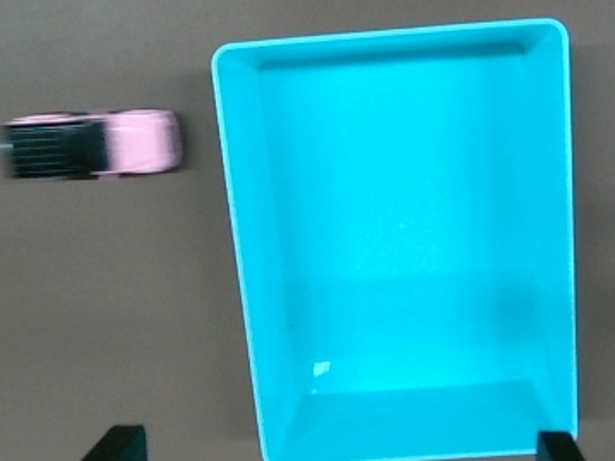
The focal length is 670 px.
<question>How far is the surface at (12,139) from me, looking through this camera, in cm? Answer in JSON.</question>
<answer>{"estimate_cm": 52.6}</answer>
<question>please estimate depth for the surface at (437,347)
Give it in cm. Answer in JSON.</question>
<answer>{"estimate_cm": 57.5}</answer>
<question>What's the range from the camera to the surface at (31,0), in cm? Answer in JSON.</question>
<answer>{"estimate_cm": 56.1}</answer>
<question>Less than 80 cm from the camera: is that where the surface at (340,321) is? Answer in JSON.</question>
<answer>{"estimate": true}</answer>
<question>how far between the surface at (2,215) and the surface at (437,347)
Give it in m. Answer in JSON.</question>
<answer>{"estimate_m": 0.395}</answer>
